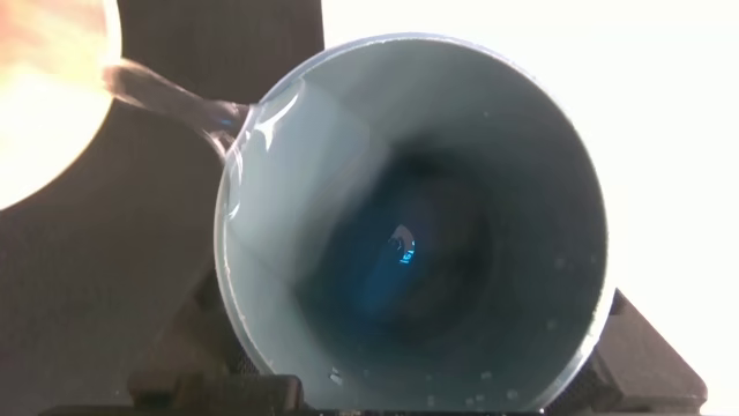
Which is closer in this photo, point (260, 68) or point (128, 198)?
point (128, 198)

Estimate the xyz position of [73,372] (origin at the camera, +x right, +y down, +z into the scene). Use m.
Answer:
(-0.197, 0.108, 0.249)

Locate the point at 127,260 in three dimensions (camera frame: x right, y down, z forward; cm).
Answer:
(-16.6, 3.4, 25.8)

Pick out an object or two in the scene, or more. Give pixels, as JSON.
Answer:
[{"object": "cream-beige tumbler", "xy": [45, 104]}, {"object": "teal-green tumbler", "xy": [409, 225]}]

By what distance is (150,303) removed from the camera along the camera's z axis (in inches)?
11.36

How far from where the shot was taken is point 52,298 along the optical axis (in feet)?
0.74

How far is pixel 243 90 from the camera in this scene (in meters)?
0.29

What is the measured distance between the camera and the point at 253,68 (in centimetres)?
29.4

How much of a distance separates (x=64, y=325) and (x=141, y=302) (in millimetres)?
51

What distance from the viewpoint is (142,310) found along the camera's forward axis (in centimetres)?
28.4

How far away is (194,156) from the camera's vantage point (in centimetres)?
28.2

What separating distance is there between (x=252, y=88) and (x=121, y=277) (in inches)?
6.68

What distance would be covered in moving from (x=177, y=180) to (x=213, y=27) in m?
0.11

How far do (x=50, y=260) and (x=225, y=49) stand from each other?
174 mm

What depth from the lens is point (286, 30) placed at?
313 mm

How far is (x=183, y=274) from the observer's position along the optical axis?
31.0 centimetres

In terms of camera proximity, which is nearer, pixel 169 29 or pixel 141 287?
pixel 169 29
